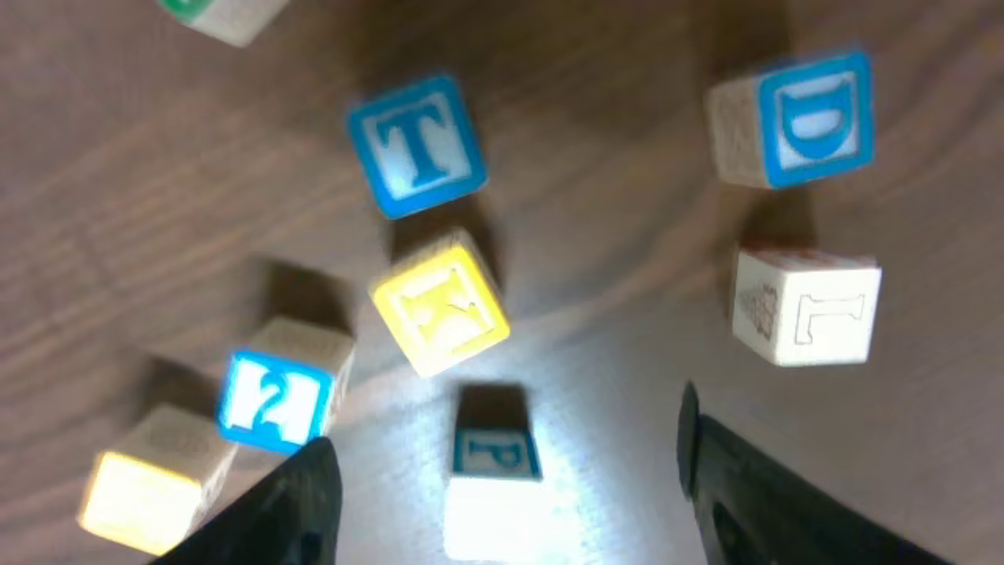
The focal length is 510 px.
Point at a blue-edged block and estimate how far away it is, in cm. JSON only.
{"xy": [276, 390], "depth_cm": 14.9}
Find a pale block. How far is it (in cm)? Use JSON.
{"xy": [807, 291], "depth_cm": 14.9}
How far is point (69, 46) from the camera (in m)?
0.150
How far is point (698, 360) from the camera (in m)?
0.188
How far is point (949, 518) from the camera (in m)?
0.213
